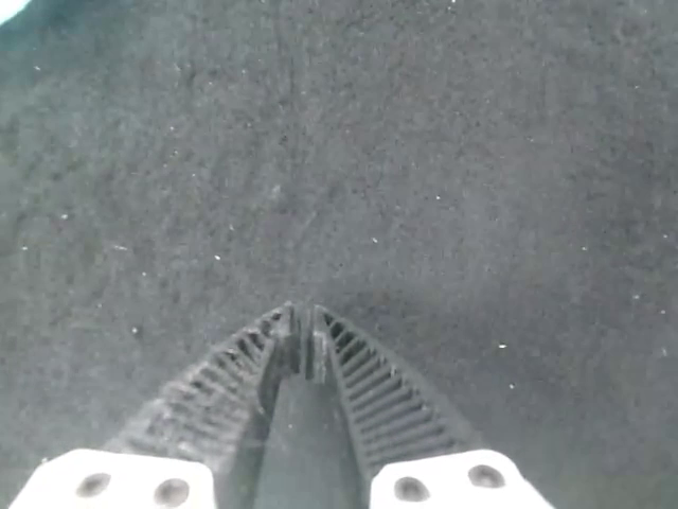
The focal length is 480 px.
is the camera less than 0.04 m away from the surface at (447, 462)
(yes/no) no
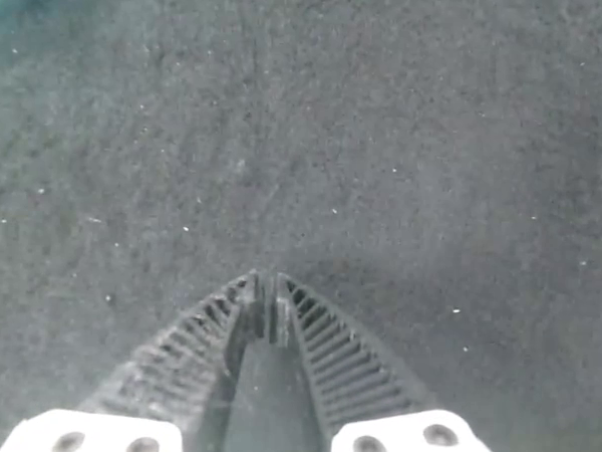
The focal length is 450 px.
is the camera less than 0.09 m away from the surface at (25, 70)
(yes/no) no
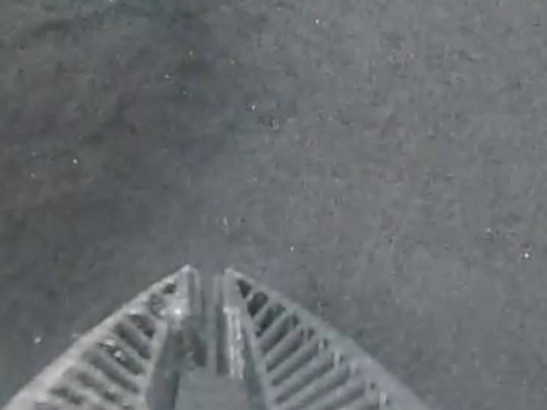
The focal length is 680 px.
is the camera less than 0.1 m away from the surface at (154, 111)
(yes/no) no
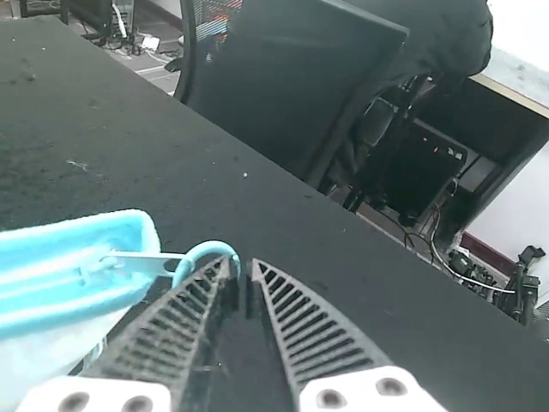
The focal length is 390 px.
is the camera less than 0.4 m away from the surface at (237, 335)
(yes/no) yes
